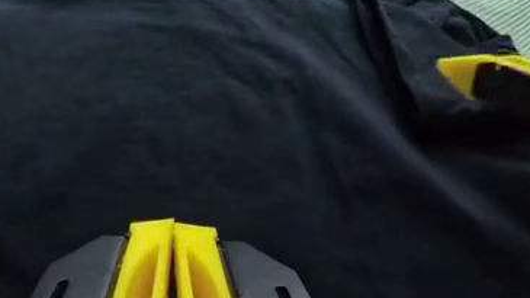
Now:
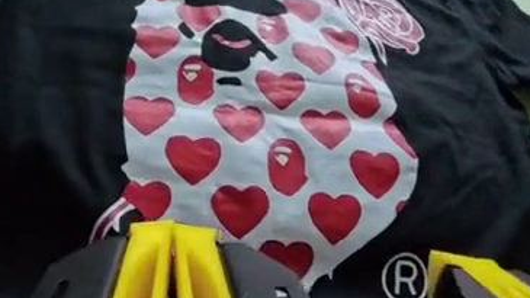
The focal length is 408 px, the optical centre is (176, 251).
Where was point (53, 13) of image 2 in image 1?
out of view
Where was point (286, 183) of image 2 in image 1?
out of view
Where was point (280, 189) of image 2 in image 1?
out of view
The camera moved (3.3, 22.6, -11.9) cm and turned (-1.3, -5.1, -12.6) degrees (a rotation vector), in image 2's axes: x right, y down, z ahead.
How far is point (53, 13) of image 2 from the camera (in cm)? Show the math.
In image 1: out of view, so can't triangulate
Depth ≈ 28.0 cm
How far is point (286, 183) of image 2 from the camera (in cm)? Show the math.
In image 1: out of view, so can't triangulate
Depth ≈ 25.9 cm
